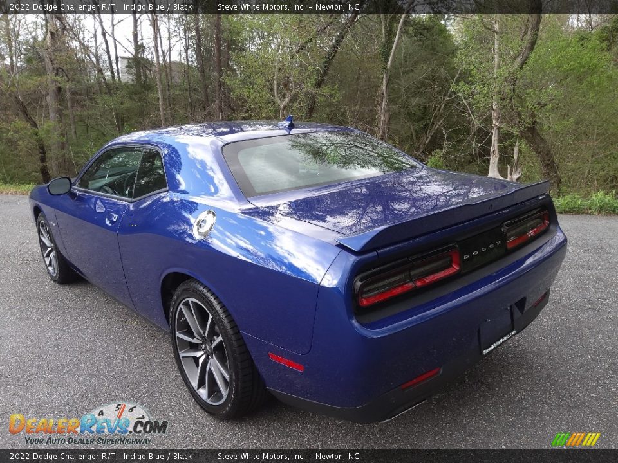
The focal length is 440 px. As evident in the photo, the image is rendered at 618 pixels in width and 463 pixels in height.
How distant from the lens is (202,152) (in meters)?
2.56

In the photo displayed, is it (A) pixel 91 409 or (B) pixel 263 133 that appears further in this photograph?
(B) pixel 263 133

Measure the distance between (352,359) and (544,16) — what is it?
18.8 metres

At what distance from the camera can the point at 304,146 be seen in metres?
2.87

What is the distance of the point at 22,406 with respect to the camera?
2438mm

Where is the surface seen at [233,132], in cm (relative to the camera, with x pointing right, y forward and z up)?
(-49, 285, 64)

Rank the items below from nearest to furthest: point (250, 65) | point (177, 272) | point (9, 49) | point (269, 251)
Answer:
point (269, 251), point (177, 272), point (250, 65), point (9, 49)

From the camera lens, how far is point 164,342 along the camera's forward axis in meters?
3.12

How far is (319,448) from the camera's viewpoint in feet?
6.78

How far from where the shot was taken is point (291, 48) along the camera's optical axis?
49.7 ft

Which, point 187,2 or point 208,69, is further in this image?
point 208,69

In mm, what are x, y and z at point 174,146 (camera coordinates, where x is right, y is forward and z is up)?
(-829, 2725, 523)

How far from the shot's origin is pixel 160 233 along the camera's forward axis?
95.3 inches

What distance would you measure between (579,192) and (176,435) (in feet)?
51.5

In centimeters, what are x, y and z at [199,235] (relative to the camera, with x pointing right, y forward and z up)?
(-54, 218, -2)

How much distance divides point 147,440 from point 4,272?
3624mm

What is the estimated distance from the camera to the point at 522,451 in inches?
76.9

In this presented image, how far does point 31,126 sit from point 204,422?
23980 mm

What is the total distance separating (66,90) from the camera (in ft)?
85.6

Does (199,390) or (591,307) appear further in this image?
(591,307)

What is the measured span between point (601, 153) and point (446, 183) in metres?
17.9

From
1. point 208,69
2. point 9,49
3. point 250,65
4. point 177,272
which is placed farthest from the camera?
point 208,69

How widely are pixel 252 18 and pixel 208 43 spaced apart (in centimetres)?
1227
